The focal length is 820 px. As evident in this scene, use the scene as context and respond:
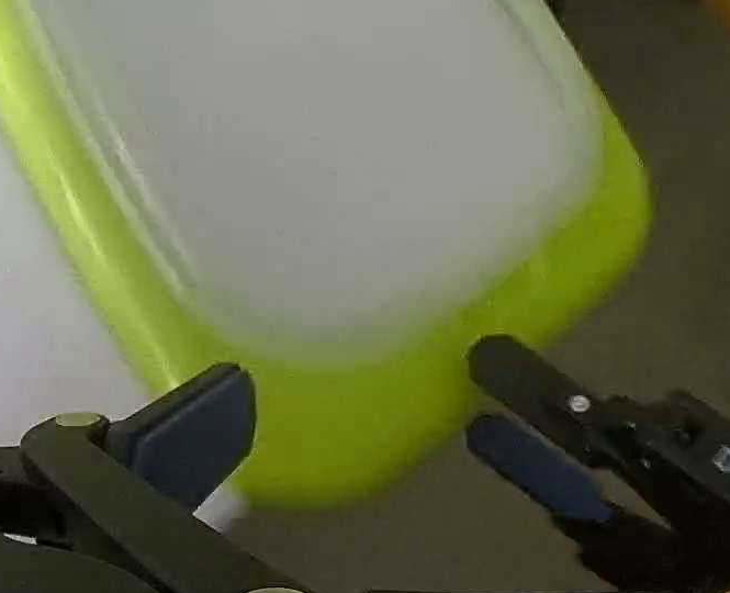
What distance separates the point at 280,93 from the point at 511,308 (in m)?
0.115

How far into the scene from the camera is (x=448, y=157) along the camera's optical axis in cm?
31.0

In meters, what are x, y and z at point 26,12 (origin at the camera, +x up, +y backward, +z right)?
(0.087, -0.245, -0.114)

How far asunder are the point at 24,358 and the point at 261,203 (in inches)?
3.65

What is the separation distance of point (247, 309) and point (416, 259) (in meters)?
0.067

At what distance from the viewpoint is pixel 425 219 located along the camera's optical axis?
29.7 cm

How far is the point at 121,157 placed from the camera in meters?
0.250

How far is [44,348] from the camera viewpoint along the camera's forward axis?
237mm

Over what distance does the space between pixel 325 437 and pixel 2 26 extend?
16.6 cm

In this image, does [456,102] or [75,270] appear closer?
[75,270]

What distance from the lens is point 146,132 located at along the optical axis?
257mm

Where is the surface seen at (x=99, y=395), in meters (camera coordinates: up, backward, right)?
(-0.032, -0.241, -0.081)

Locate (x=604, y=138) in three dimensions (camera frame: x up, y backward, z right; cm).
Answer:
(7.0, -35.6, 10.7)

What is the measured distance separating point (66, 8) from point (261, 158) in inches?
3.35

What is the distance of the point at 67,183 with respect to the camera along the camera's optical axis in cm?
23.8

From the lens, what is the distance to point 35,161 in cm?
23.9

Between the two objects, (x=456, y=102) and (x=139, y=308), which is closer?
(x=139, y=308)

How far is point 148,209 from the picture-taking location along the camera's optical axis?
25.1 cm

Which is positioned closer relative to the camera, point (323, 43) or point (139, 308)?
point (139, 308)

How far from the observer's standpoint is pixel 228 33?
0.282 meters

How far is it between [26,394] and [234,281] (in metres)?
0.075
